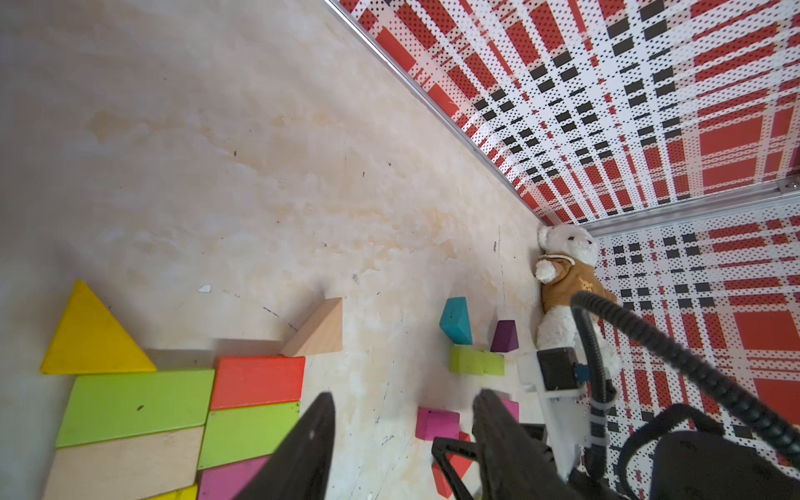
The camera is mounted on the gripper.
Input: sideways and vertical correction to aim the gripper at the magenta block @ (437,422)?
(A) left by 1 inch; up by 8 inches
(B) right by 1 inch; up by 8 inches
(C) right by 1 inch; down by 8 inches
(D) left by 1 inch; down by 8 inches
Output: C
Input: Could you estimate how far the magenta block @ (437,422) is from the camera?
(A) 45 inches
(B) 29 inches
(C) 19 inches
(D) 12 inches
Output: D
